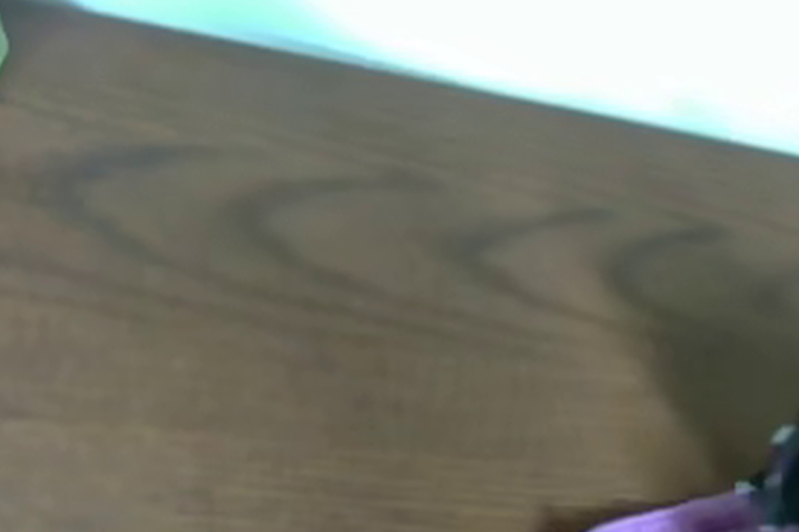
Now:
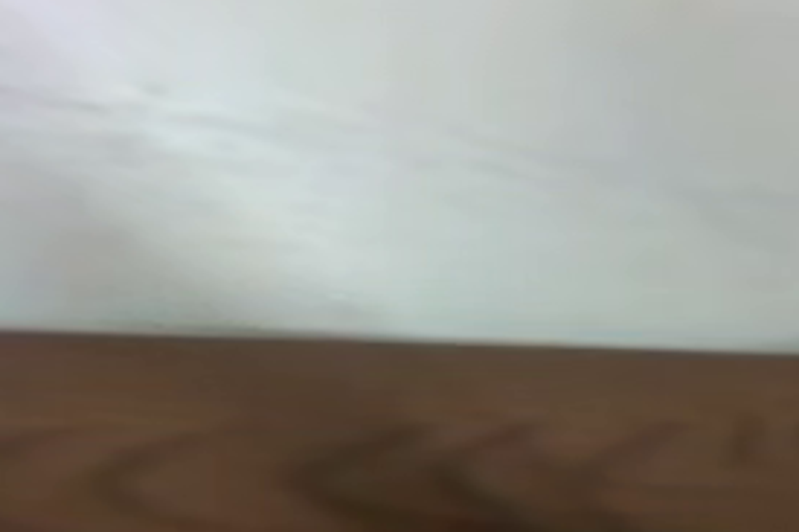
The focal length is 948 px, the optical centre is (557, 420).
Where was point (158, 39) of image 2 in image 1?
out of view
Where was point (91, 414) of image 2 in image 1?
[238, 136]
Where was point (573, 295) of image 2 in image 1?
[788, 85]
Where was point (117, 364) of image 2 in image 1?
[270, 84]
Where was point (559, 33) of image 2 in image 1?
out of view
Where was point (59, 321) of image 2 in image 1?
[209, 23]
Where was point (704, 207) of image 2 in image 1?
out of view
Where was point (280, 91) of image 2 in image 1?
out of view
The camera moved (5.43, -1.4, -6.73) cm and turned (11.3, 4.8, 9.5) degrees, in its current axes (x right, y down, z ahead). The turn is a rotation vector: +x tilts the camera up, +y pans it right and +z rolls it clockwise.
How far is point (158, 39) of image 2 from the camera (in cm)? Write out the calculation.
Match in image 1: out of view, so can't triangulate
Depth by eye ≈ 45.9 cm
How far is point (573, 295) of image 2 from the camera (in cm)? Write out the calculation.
Match in image 1: (788, 85)
Lens distortion: small
With the camera's turn undone = (788, 85) rotated by (-11.3, -4.8, -9.5) degrees = (657, 262)
Parallax in x = 657 - 573 = 84 px
Pixels from centre = 657 - 557 = 100 px
Depth = (focal length · move right - pixels from centre · move ahead) / parallax = (948 · 5.43 - 100 · (-6.73)) / 84 = (5147.64 - (-673)) / 84 = 5820.64 / 84 = 69.3 cm
